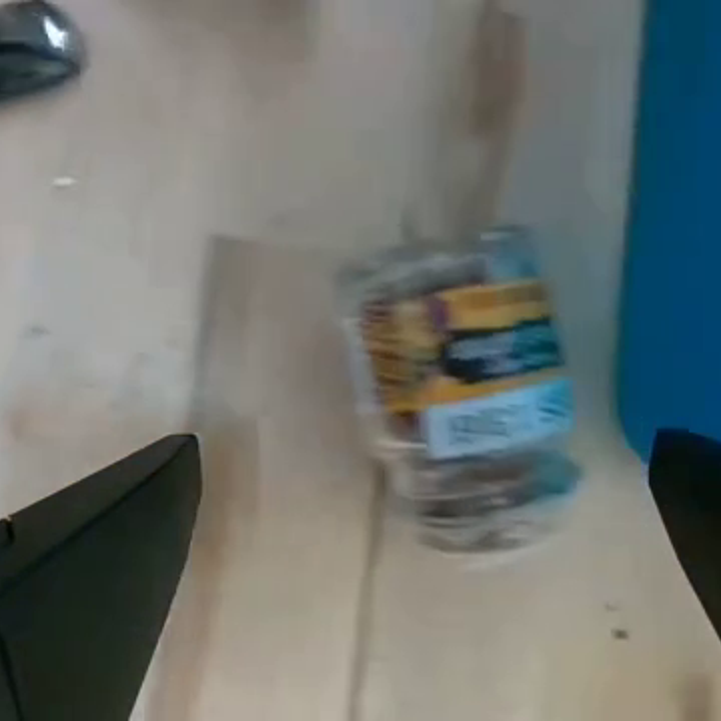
### How far should the fingers shift up or down, in the wrist frame, to be in line with the yellow-and-blue label at pixel (465, 401)? No need to be exact. Answer in a sentence.
That's 10 millimeters up, gripper frame.

### tcp to the yellow-and-blue label at pixel (465, 401) along the approach axis, how far
No need to be exact. Tell me briefly.
Around 5 millimeters to go.

### In which direction and by how much should the end effector translate sideways to align with the yellow-and-blue label at pixel (465, 401)? No need to be exact. Tell me briefly.
From here, 4 millimeters right.

